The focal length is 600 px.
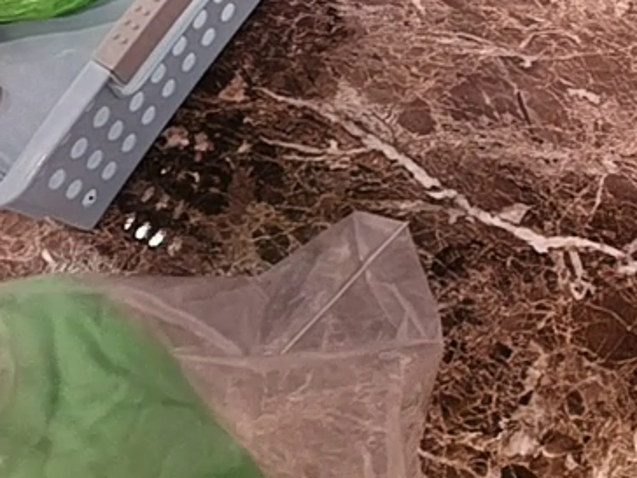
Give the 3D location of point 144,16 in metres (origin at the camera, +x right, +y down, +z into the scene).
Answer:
(-0.059, -0.075, 0.188)

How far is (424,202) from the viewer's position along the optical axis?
25.1 centimetres

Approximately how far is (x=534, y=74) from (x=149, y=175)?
0.184 m

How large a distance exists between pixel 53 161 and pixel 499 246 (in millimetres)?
178

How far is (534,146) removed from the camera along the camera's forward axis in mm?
251

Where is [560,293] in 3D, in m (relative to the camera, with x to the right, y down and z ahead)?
(0.101, 0.024, 0.237)

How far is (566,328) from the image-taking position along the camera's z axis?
0.234 m

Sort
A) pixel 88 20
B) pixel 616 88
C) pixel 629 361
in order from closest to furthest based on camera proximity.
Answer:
pixel 629 361
pixel 616 88
pixel 88 20

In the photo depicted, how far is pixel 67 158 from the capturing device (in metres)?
0.204

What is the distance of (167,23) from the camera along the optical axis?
0.196 metres

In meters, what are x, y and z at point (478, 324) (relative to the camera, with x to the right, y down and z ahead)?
(0.065, 0.035, 0.238)

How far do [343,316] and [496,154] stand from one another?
0.313 ft

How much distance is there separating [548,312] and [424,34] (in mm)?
138

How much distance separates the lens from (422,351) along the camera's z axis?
0.237 m

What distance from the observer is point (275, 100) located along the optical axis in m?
0.267

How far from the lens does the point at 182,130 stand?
0.269 metres

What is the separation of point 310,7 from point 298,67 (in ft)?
0.110

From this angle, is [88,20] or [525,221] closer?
[525,221]

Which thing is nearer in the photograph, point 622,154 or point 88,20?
point 622,154

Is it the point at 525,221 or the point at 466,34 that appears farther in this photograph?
the point at 466,34

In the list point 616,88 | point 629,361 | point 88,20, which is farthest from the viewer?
point 88,20

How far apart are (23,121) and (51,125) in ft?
0.373

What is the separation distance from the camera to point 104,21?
28.5 centimetres
